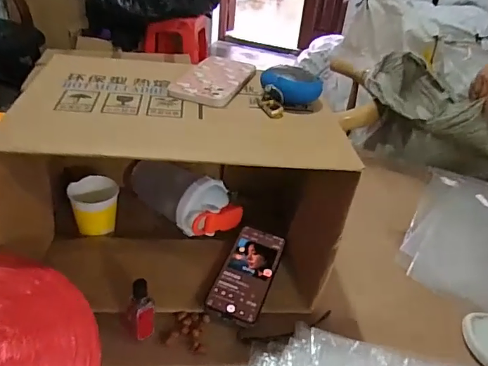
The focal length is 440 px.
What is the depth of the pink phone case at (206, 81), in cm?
63.0
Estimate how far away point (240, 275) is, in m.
0.631
